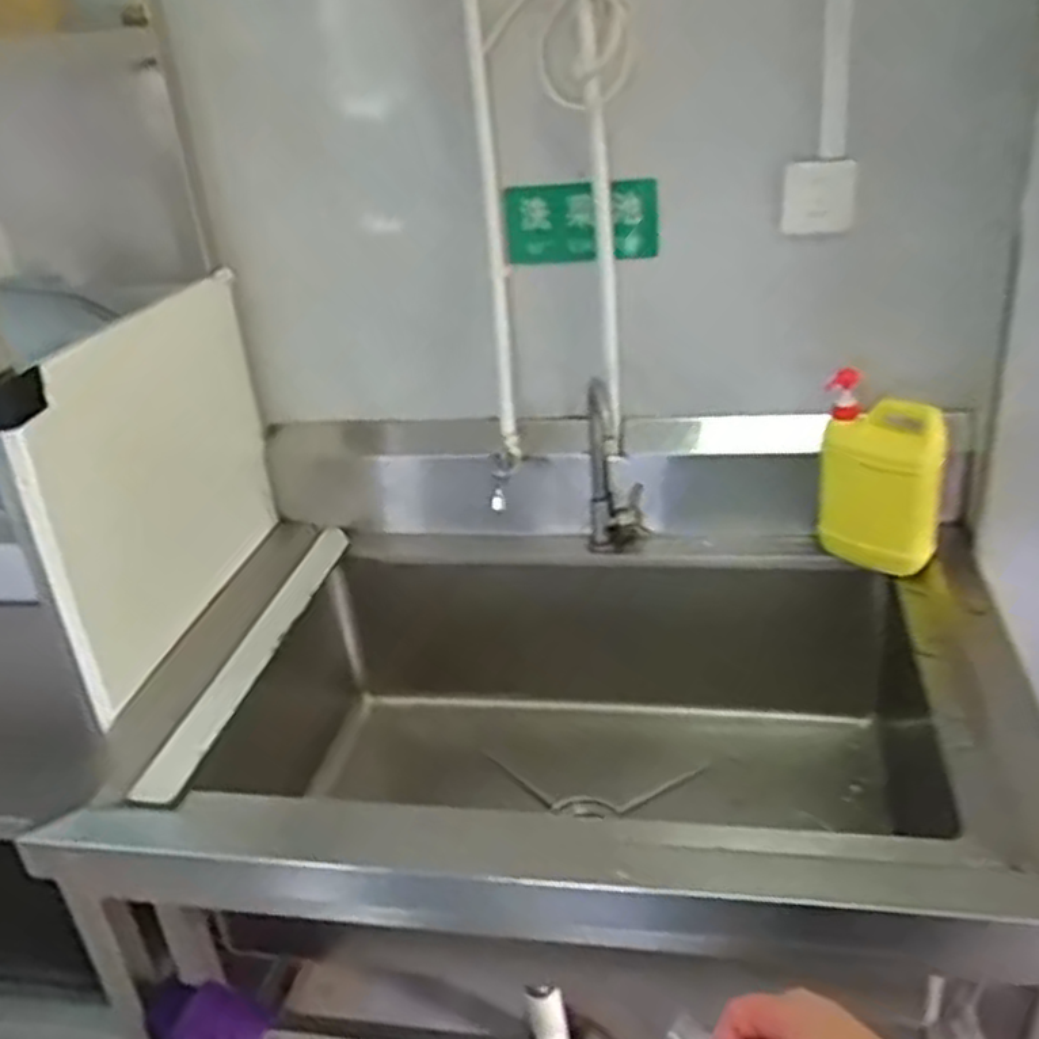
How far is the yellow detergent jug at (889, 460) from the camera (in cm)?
129.6
